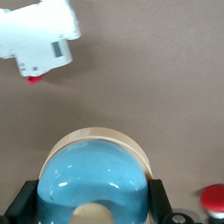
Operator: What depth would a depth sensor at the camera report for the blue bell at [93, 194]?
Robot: It's roughly 12.7 cm from the lens.
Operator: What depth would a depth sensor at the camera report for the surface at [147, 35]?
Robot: It's roughly 28.6 cm from the lens.
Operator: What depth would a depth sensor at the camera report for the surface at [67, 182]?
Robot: It's roughly 13.0 cm from the lens.
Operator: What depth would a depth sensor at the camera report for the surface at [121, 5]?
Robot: It's roughly 27.9 cm from the lens.
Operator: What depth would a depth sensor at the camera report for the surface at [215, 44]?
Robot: It's roughly 28.8 cm from the lens.
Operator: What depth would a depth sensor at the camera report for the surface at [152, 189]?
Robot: It's roughly 14.3 cm from the lens.
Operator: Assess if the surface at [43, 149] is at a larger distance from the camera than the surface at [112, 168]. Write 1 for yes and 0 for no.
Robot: 1
